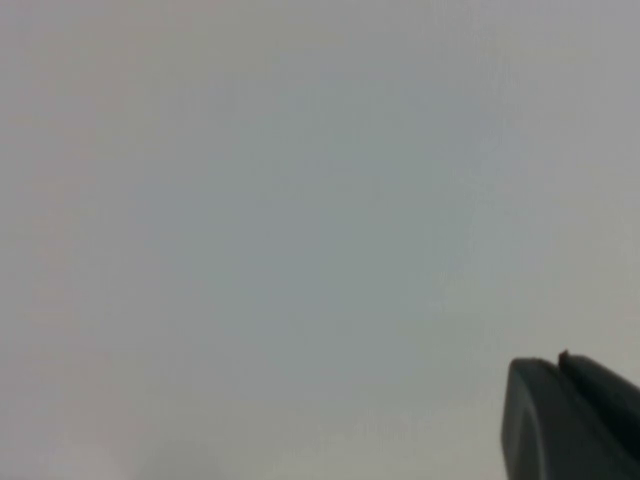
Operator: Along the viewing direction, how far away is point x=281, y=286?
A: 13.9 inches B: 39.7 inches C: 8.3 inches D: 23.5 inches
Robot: D
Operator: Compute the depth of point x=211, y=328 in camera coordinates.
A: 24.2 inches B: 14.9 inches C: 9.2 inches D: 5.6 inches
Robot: A
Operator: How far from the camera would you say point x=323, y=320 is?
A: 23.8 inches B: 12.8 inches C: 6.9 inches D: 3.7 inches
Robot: A
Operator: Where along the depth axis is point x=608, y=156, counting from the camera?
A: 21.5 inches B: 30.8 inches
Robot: A
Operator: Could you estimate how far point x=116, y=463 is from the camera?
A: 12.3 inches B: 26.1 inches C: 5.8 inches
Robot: B
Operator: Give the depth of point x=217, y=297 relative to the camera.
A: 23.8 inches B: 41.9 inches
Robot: A
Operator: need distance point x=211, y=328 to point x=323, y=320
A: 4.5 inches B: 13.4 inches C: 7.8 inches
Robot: A
